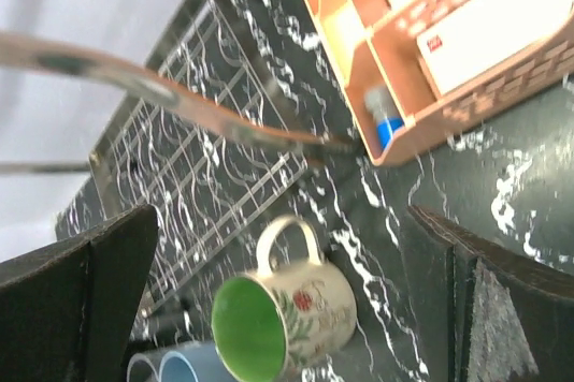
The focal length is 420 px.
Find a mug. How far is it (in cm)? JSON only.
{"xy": [283, 317], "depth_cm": 35.7}
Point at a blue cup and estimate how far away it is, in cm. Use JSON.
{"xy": [195, 360], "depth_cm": 45.1}
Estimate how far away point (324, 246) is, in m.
0.465
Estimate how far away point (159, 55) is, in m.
0.575
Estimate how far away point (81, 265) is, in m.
0.094
